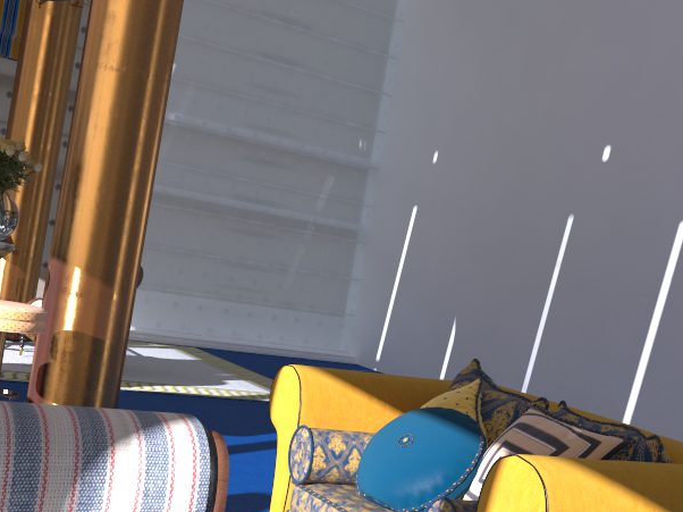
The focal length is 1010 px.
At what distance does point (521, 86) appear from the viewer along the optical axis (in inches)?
437

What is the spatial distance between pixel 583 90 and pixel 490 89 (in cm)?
166

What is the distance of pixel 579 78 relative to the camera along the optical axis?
33.6 ft

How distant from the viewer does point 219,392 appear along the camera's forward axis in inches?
343

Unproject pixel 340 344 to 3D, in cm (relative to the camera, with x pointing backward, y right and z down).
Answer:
(-1353, 0, 119)

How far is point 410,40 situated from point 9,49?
494cm

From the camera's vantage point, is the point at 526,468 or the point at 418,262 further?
the point at 418,262

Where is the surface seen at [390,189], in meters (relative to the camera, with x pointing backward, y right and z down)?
(-13.27, 0.65, -0.88)

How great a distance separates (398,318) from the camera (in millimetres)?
12603

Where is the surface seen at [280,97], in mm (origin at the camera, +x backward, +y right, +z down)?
(-12896, -749, -1991)

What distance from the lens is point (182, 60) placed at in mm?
12288

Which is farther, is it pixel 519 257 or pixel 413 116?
pixel 413 116

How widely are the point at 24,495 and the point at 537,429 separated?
7.19 feet

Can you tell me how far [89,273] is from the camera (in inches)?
226

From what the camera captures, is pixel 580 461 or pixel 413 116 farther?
pixel 413 116

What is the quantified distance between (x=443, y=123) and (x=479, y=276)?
7.27 ft

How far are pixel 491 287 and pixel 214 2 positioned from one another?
483 centimetres

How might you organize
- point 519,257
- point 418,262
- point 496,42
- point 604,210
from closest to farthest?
1. point 604,210
2. point 519,257
3. point 496,42
4. point 418,262

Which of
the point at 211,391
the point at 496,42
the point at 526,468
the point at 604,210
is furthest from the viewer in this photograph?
the point at 496,42

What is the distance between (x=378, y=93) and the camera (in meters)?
13.5

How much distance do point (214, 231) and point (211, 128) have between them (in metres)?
1.24

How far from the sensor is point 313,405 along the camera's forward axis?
12.6 feet

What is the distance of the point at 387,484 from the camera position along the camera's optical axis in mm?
3265
